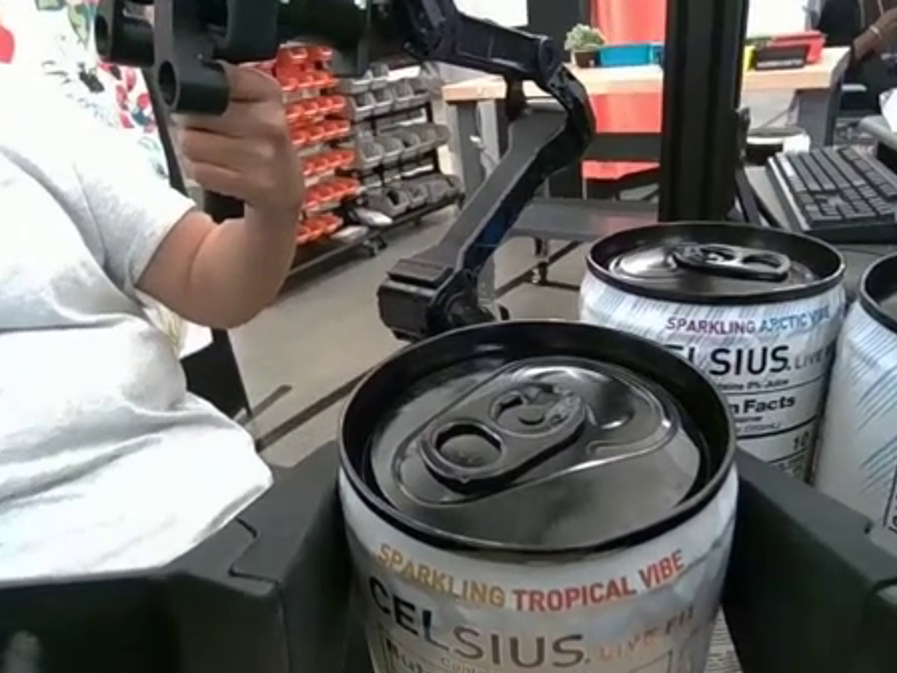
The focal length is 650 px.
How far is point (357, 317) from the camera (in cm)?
288.7
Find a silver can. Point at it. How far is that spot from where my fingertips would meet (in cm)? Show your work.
Where the fingertips would meet: pixel (539, 473), depth ≈ 10.9 cm
Silver can: pixel (719, 289), depth ≈ 12.7 cm
Forward = object depth − fingertip depth = 12.7 − 10.9 = 1.8 cm
Right of the fingertips ≈ 3.7 cm
Down from the fingertips ≈ -3.3 cm
Total distance = √(forward² + right² + down²) = √(1.8² + 3.7² + (-3.3)²) = 5.3 cm
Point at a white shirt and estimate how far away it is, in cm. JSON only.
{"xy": [35, 461], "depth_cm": 46.5}
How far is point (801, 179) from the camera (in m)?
0.987
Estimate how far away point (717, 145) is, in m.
0.368
